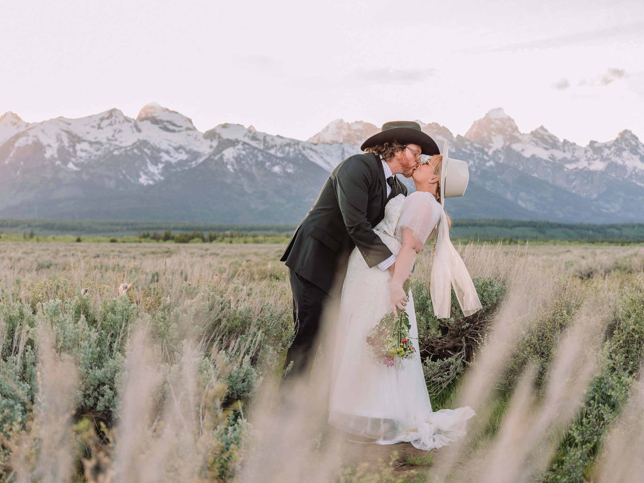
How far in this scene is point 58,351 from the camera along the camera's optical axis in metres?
3.29

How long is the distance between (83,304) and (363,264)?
2.39 metres

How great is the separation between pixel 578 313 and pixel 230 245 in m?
56.7

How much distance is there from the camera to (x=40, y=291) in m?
4.75

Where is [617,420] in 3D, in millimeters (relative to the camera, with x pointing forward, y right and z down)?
(2705, 1693, 1025)

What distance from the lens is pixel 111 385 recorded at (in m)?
3.02

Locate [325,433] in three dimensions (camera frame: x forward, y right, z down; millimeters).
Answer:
(3543, 25, 1427)

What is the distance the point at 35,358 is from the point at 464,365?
3.94 meters

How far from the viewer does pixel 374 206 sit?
361cm

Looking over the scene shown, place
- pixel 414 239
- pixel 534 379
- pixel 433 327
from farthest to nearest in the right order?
pixel 433 327
pixel 534 379
pixel 414 239

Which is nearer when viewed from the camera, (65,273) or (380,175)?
(380,175)

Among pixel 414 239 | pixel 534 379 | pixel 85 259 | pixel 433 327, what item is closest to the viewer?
pixel 414 239

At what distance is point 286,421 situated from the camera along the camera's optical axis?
3321mm

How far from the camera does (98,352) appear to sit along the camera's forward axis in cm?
337

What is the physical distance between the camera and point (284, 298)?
18.8 feet

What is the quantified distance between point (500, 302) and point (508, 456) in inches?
93.3

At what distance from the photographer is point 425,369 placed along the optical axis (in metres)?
4.67

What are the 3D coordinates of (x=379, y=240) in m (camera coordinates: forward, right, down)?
(3.44, 0.42, -0.01)

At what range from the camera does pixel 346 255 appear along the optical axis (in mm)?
3831

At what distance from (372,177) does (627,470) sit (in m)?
2.33

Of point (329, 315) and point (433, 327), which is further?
point (433, 327)

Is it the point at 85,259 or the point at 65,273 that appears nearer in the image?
the point at 65,273

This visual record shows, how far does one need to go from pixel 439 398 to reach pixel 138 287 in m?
3.50
